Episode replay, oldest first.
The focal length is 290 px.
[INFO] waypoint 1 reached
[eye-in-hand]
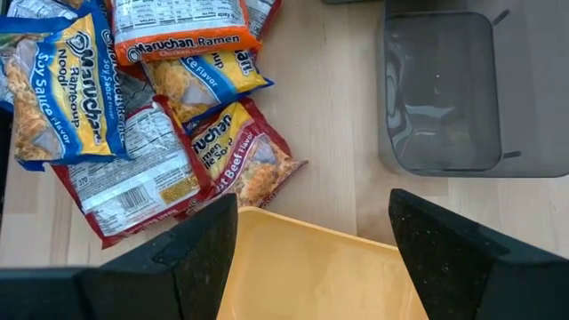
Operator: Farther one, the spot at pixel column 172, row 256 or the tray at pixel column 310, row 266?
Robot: tray at pixel column 310, row 266
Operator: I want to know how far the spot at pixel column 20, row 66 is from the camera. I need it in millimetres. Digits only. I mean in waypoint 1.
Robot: 244
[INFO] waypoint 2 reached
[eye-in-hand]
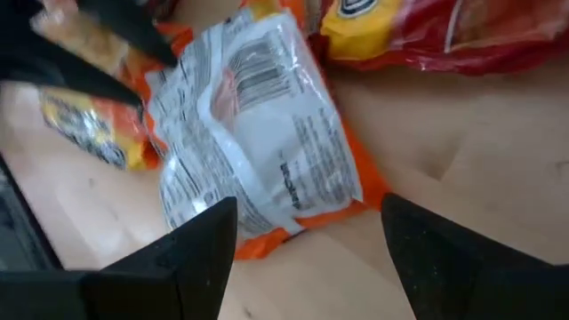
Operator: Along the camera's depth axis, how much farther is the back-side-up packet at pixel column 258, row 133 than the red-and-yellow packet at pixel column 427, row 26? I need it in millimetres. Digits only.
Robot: 24
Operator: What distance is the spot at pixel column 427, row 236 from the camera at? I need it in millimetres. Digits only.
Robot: 77
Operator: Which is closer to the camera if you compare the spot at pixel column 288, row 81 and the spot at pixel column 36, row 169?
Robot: spot at pixel column 288, row 81
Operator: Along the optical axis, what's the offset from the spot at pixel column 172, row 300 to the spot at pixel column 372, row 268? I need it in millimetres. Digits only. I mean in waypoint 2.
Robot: 71
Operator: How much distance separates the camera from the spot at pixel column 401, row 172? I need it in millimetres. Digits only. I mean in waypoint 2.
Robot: 121
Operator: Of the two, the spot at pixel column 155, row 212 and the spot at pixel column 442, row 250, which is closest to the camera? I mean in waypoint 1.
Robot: spot at pixel column 442, row 250
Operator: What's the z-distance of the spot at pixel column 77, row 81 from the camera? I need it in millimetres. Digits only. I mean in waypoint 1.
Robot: 239
